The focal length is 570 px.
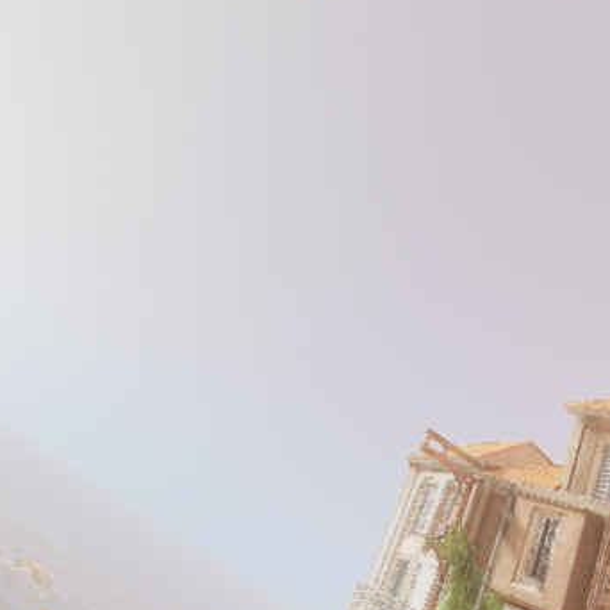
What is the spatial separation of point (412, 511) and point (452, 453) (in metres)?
3.71

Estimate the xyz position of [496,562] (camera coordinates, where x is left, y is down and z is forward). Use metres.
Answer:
(-7.42, 10.43, 26.16)

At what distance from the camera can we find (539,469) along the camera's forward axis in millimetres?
27865

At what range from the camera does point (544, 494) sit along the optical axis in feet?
86.7

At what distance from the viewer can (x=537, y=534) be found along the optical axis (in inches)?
1007

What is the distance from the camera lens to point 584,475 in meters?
26.1

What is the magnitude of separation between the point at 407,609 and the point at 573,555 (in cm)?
668

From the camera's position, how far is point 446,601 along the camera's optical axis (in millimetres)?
25988

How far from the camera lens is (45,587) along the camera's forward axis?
57.9 meters

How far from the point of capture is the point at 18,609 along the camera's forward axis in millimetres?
48759

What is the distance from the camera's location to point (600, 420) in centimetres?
2687

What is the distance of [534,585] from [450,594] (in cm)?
336

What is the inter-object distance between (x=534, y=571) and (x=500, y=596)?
5.38 feet

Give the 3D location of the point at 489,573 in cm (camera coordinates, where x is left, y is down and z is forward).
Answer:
(-705, 1075, 2587)

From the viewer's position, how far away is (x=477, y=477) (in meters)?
28.7

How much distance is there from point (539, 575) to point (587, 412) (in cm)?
704

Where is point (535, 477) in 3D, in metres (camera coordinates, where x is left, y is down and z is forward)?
(-9.37, 7.15, 27.12)

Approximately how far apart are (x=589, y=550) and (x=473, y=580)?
4716mm
